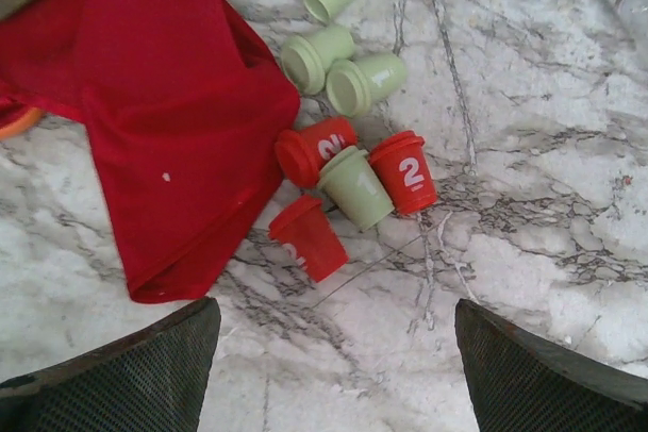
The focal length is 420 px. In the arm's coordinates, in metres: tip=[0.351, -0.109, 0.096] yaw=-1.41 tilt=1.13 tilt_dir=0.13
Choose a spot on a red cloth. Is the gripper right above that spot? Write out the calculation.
Red cloth: at (159, 138)
Spot straight below the gripper: (317, 329)
Gap right in the picture ≈ -0.097 m
Gap up in the picture ≈ 0.111 m
Picture right, in the arm's axes = (cos(yaw), sin(yaw)) = (cos(-1.41), sin(-1.41)) = (0.160, -0.987)
Picture up, in the arm's axes = (-sin(yaw), cos(yaw)) = (0.987, 0.160)
Move = gap right · picture right + gap up · picture up = -0.097 · (0.160, -0.987) + 0.111 · (0.987, 0.160) = (0.094, 0.113) m
New position = tip + move = (0.351, -0.109) + (0.094, 0.113) = (0.445, 0.004) m
Distance to move = √(0.094² + 0.113²) = 0.147 m
Lined up (within 0.02 m)? 0.147 ≥ 0.02, so no
